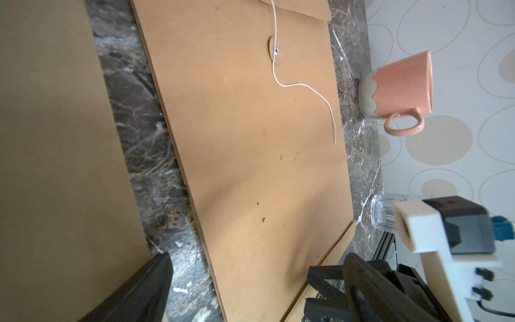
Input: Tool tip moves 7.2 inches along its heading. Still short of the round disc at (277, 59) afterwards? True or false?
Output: False
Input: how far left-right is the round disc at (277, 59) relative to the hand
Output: 0.9 inches right
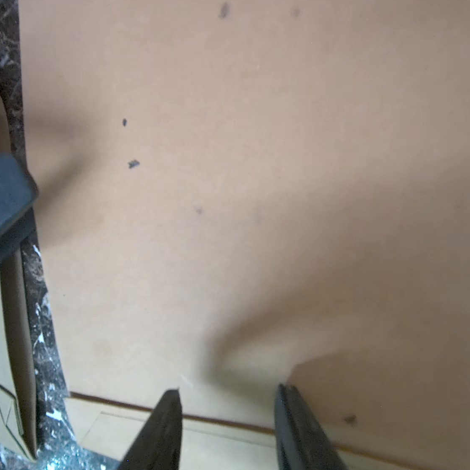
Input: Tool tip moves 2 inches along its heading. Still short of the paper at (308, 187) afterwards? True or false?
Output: False
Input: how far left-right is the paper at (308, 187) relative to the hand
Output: 0.9 inches right
